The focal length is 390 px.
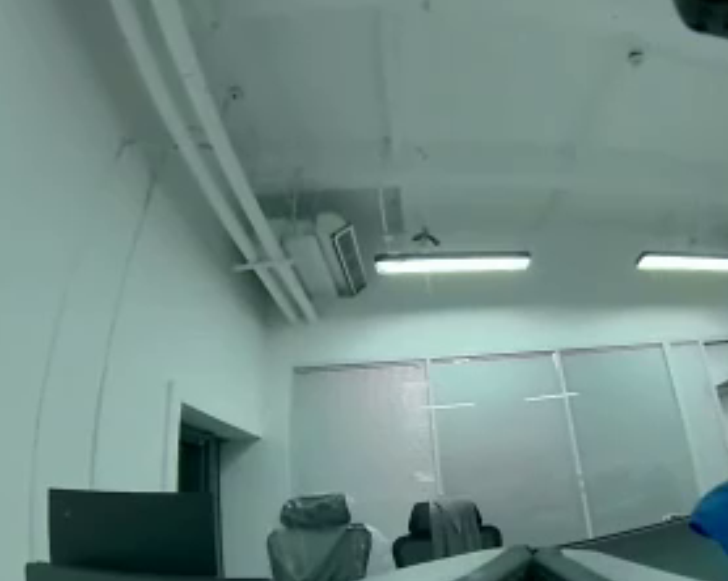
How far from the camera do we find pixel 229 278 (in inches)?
120.71

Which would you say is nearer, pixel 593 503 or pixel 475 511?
pixel 475 511

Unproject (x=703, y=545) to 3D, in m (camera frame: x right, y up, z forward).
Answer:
(0.771, -0.619, 0.576)

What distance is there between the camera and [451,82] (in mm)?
2473

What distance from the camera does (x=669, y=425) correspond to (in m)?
2.625

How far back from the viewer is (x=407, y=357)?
3.396 m

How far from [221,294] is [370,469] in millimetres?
1701

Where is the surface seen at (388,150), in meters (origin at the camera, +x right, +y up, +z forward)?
(0.148, 1.052, 3.030)

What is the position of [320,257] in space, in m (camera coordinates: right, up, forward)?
(-0.341, 0.258, 3.305)

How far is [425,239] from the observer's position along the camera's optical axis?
2.753m

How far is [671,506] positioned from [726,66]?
11.554 feet

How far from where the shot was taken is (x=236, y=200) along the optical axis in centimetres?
292.2

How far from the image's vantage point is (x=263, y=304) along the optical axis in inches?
143.89

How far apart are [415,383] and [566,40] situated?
274.4 cm

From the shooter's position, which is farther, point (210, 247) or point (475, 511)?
point (210, 247)

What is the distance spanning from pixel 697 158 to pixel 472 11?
2.261 metres

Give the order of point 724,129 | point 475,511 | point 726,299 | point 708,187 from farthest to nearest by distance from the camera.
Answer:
point 726,299 > point 708,187 > point 724,129 > point 475,511

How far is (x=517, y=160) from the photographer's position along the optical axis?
9.618 ft

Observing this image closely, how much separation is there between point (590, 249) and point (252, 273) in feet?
10.547

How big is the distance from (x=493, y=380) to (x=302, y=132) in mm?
2427

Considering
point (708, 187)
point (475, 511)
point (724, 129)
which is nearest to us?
point (475, 511)

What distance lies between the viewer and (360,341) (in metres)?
3.543

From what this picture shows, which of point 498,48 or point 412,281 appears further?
point 412,281
